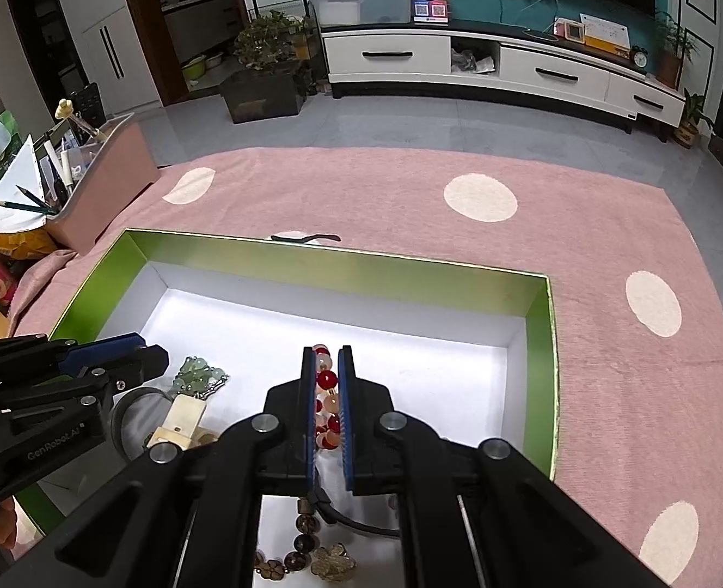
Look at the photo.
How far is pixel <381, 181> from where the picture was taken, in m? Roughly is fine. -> 0.32 m
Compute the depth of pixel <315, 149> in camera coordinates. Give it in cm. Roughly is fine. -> 35 cm
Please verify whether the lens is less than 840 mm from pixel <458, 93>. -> no
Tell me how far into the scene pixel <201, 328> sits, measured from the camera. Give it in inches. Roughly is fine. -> 9 in
